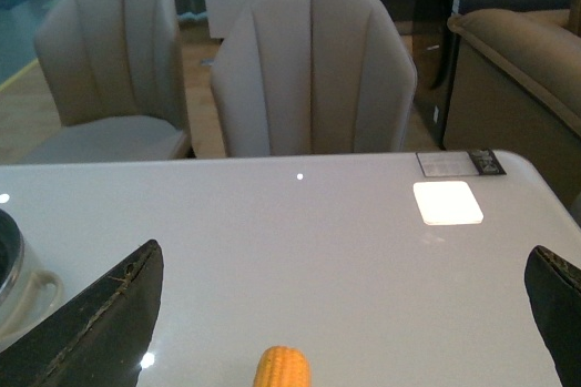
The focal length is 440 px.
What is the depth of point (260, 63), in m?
1.027
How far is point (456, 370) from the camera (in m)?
0.444
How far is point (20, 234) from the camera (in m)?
0.416
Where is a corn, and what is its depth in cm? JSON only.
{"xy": [279, 383], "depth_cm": 36.7}
